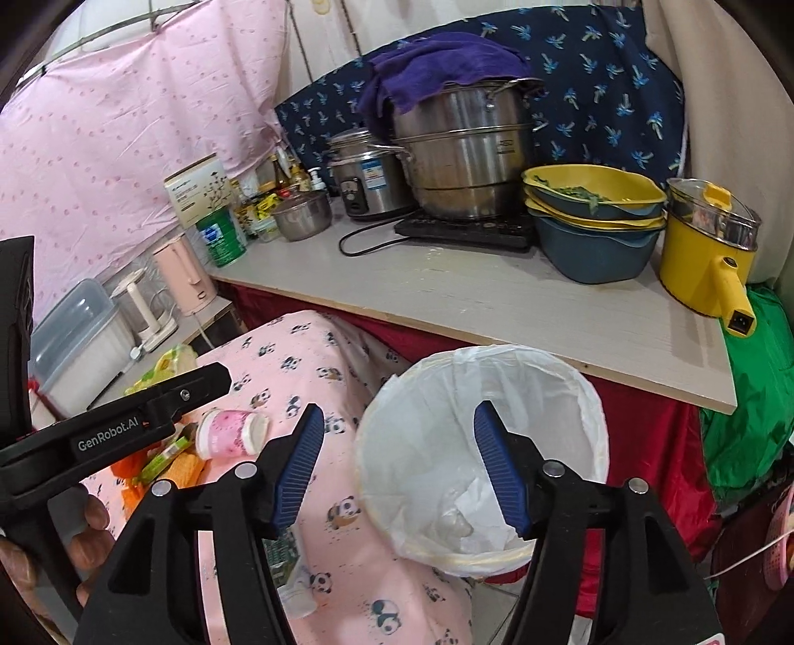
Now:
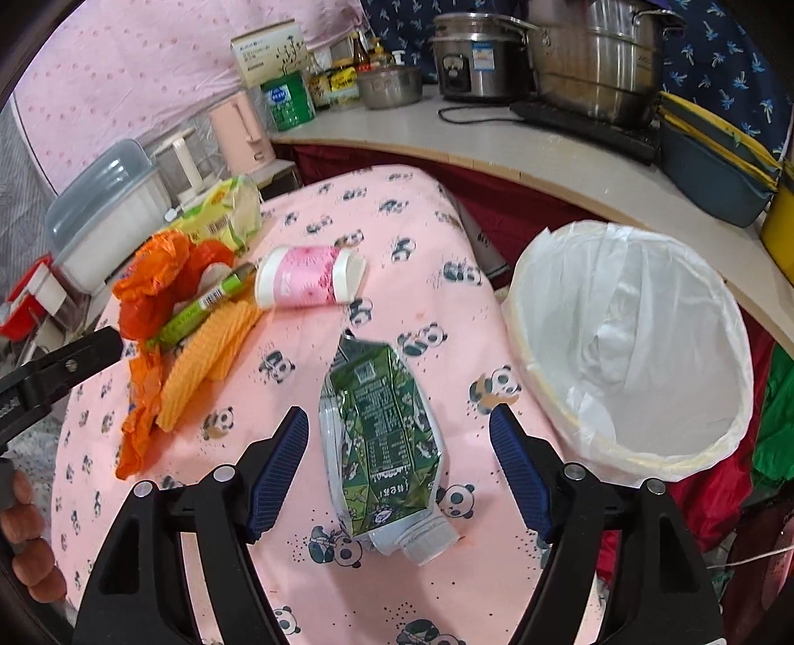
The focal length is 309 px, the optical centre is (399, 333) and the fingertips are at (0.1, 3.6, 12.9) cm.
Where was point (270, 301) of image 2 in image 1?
[208, 455]
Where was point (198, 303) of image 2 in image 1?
[163, 455]
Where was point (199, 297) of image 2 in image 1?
[163, 450]
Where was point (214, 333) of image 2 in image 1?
[177, 474]
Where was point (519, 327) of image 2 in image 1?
[359, 468]
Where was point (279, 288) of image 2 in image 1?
[211, 446]
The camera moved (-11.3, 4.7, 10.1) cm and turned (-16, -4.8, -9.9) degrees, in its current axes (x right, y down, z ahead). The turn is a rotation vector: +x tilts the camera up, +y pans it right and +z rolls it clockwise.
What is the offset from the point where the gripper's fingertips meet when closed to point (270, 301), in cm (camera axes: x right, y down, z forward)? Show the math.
In image 1: (208, 455)
Lens distortion: too large to triangulate
Depth ≈ 25.3 cm
Right of the camera ≈ -11.3 cm
Down from the camera ≈ -2.8 cm
Offset = (right, down, depth) - fingertips = (-11.3, -2.8, 25.3) - (0.1, 3.6, 12.9) = (-11.4, -6.4, 12.4) cm
Between the fingers? no
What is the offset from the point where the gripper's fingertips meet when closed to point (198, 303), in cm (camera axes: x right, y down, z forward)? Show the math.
In image 1: (163, 455)
Lens distortion: too large to triangulate
Depth ≈ 25.5 cm
Right of the camera ≈ -19.7 cm
Down from the camera ≈ -2.9 cm
Offset = (right, down, depth) - fingertips = (-19.7, -2.9, 25.5) - (0.1, 3.6, 12.9) = (-19.8, -6.5, 12.6) cm
Between the fingers? no
